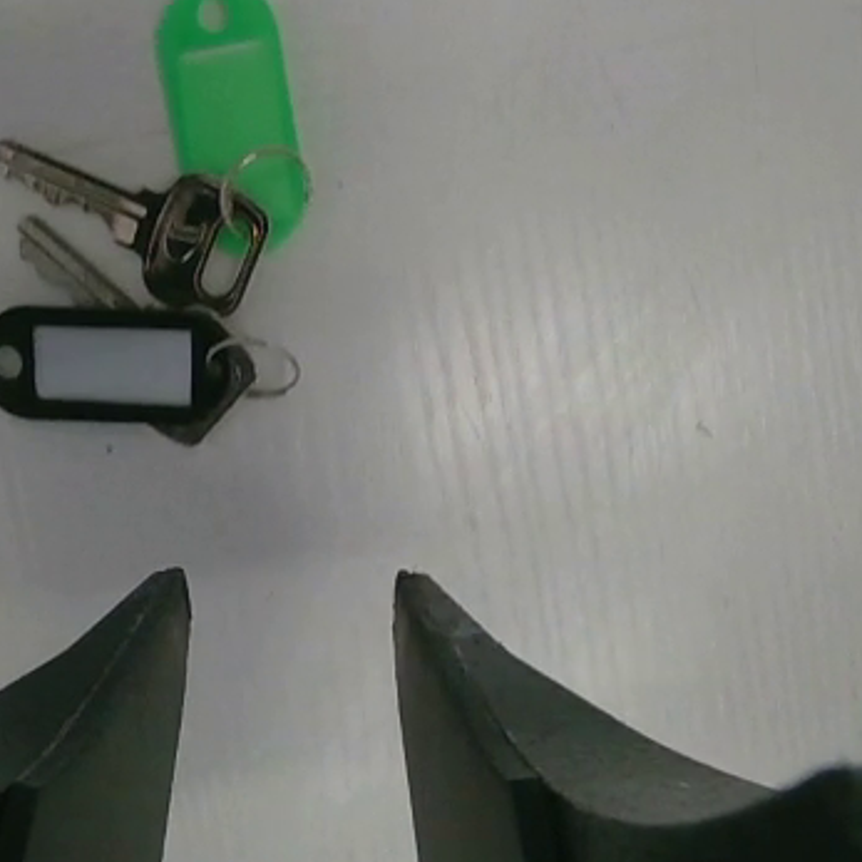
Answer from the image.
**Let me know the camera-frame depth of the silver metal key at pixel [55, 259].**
18.4 cm.

